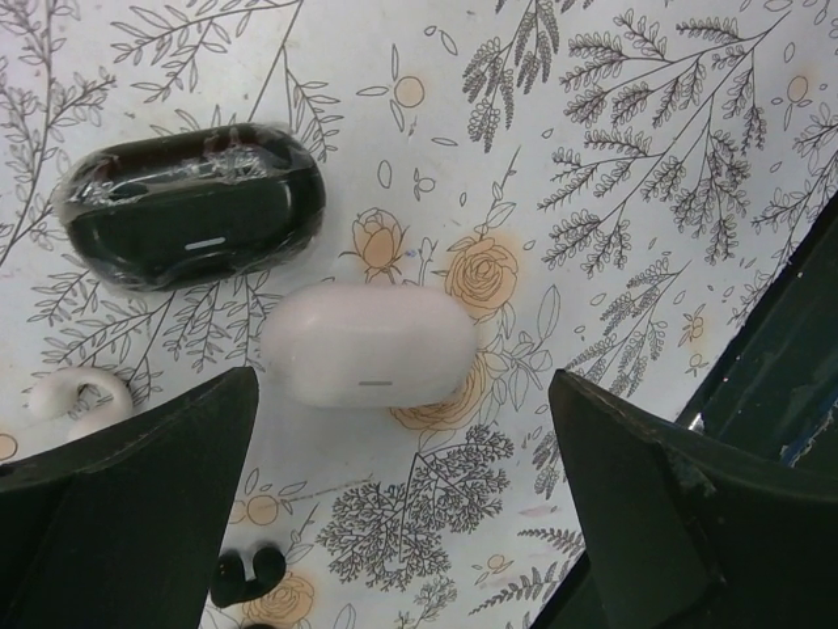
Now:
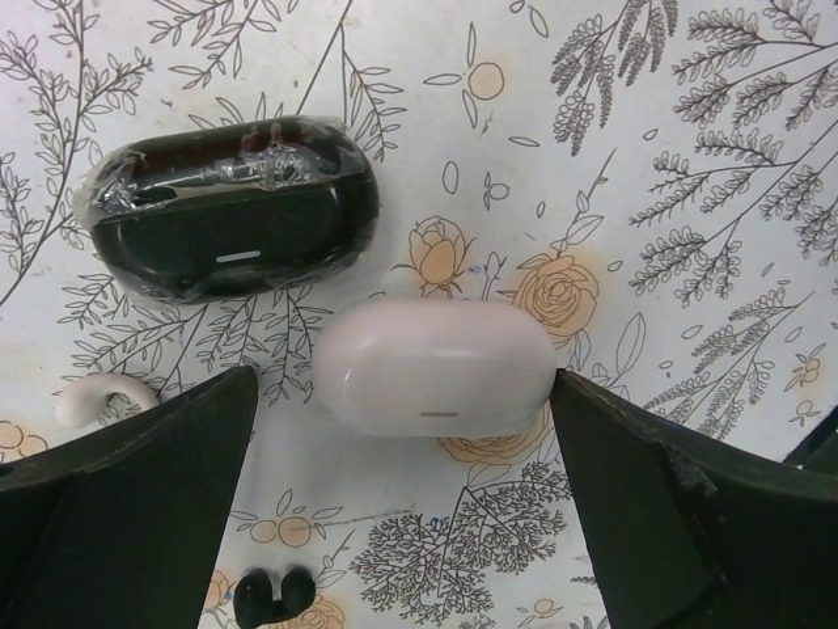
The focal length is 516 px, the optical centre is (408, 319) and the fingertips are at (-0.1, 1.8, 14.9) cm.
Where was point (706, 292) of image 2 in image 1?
[606, 265]
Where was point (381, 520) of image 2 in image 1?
[343, 492]
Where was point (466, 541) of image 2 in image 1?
[422, 505]
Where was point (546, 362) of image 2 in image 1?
[478, 333]
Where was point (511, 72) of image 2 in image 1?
[429, 84]
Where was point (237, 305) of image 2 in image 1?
[200, 296]
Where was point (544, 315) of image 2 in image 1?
[473, 290]
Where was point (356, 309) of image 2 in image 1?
[308, 294]
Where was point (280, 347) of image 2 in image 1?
[242, 333]
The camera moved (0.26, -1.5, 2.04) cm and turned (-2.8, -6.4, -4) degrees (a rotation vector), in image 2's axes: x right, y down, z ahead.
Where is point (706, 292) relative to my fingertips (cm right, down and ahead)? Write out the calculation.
Same point in image 1: (606, 265)
Lens distortion: small
With the camera's turn undone = (606, 265) rotated by (2.8, 6.4, 4) degrees = (681, 253)
Disparity in y = 253 - 292 = -39 px
Pixels from centre = 253 - 319 = -66 px
Depth = (focal length * move down - pixels from centre * move ahead) / disparity = (516 * (-1.5) - (-66) * 2.04) / (-39) = (-774 - (-134.64)) / (-39) = -639.36 / (-39) = 16.4 cm
Right of the camera = (x - centre x) * depth / focal length = (706 - 408) * 16.4 / 516 = 9.5 cm
Down from the camera = (y - centre y) * depth / focal length = (292 - 319) * 16.4 / 516 = -0.9 cm
Offset = (right, down, depth) - fingertips = (9.5, -0.9, 16.4) - (-0.1, 1.8, 14.9) = (9.6, -2.7, 1.5) cm
Would the fingertips close on that exact spot? no
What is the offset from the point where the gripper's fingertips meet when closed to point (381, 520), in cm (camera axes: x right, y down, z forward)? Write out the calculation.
Same point in image 1: (343, 492)
Lens distortion: small
With the camera's turn undone = (343, 492) rotated by (2.8, 6.4, 4) degrees = (391, 460)
Disparity in y = 460 - 520 = -60 px
Pixels from centre = 460 - 319 = 141 px
Depth = (focal length * move down - pixels from centre * move ahead) / disparity = (516 * (-1.5) - 141 * 2.04) / (-60) = (-774 - 287.64) / (-60) = -1061.64 / (-60) = 17.7 cm
Right of the camera = (x - centre x) * depth / focal length = (381 - 408) * 17.7 / 516 = -0.9 cm
Down from the camera = (y - centre y) * depth / focal length = (520 - 319) * 17.7 / 516 = 6.9 cm
Offset = (right, down, depth) - fingertips = (-0.9, 6.9, 17.7) - (-0.1, 1.8, 14.9) = (-0.8, 5.1, 2.8) cm
Would the fingertips close on that exact spot? no
